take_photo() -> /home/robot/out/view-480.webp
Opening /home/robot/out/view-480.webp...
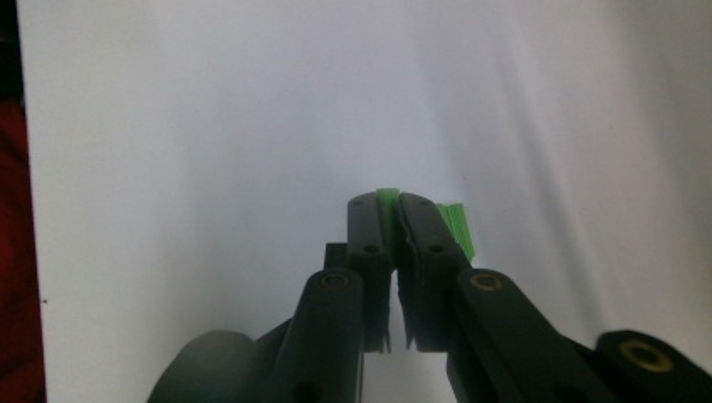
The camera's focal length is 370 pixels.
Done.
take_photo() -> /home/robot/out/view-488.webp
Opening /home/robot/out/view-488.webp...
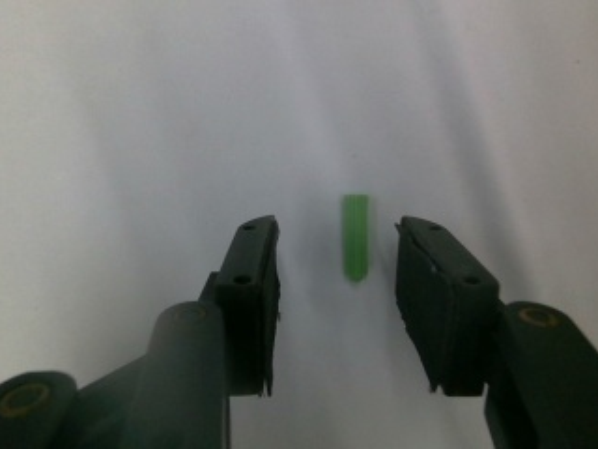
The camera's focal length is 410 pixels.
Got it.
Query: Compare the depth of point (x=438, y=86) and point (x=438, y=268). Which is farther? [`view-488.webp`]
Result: Point (x=438, y=86).
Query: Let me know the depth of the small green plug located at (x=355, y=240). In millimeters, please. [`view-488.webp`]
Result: 119 mm.
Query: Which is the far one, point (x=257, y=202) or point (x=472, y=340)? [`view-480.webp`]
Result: Point (x=257, y=202).
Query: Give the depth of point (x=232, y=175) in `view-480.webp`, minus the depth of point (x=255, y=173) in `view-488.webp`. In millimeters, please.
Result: 45 mm.
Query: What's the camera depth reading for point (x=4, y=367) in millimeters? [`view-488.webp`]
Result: 136 mm.
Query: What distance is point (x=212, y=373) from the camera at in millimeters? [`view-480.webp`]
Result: 50 mm.
